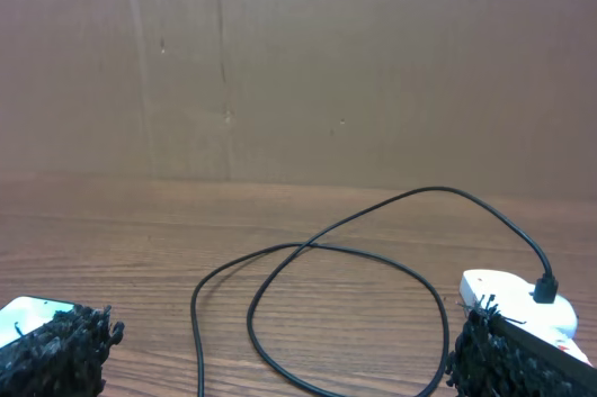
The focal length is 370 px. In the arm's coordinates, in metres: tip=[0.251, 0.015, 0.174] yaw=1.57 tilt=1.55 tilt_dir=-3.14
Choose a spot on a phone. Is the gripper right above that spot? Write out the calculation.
Phone: at (28, 312)
Where the gripper would land: below the image
Error right in the image ≈ -0.252 m
Error up in the image ≈ 0.193 m
Image right, in the arm's axes = (cos(yaw), sin(yaw)) = (cos(1.57), sin(1.57)) = (0.001, 1.000)
Image up, in the arm's axes = (-sin(yaw), cos(yaw)) = (-1.000, 0.001)
Move = error right · image right + error up · image up = -0.252 · (0.001, 1.000) + 0.193 · (-1.000, 0.001) = (-0.193, -0.252) m
Goal = tip + move = (0.251, 0.015) + (-0.193, -0.252) = (0.058, -0.237) m
Distance to move = √((-0.193)² + (-0.252)²) = 0.317 m
Lined up (within 0.02 m)? 0.317 ≥ 0.02, so no
